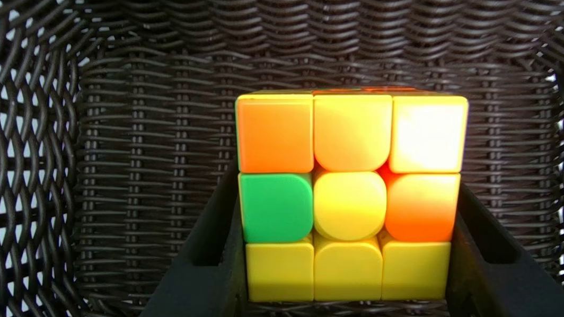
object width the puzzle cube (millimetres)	20
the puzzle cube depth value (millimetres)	94
